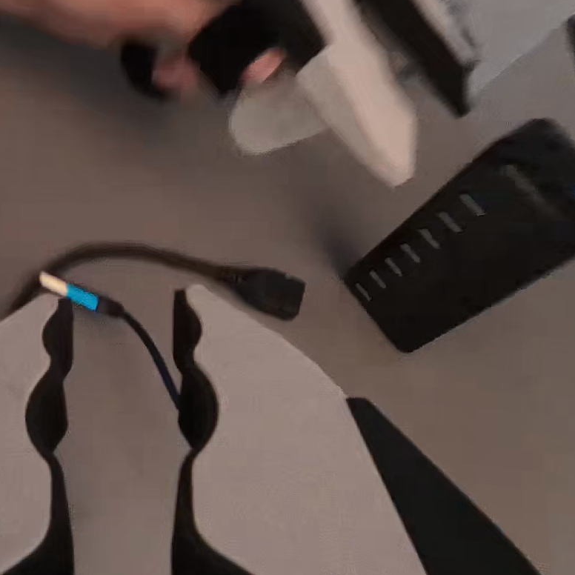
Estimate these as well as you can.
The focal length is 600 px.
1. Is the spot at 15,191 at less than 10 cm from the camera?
No.
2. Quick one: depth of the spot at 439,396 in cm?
31.4 cm.
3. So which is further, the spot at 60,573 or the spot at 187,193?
The spot at 187,193.
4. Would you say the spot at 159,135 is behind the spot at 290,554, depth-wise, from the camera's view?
Yes.
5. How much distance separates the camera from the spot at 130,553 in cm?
20.4 cm.
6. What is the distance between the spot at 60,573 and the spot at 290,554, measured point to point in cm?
2.8 cm.
